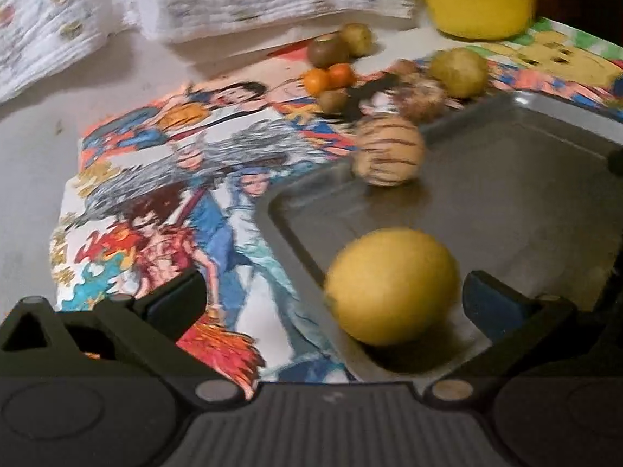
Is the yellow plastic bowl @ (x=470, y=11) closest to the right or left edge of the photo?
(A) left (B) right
B
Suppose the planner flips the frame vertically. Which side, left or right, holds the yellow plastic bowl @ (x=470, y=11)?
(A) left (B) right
B
